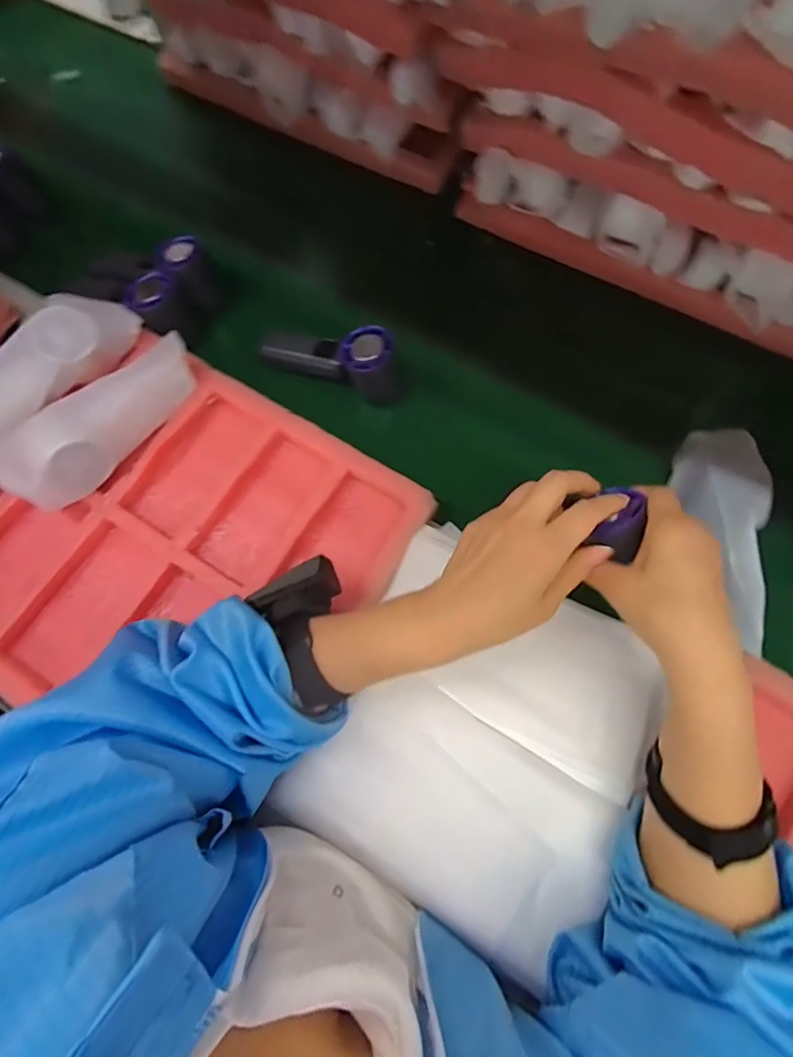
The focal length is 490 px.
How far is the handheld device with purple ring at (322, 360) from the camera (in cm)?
50.8
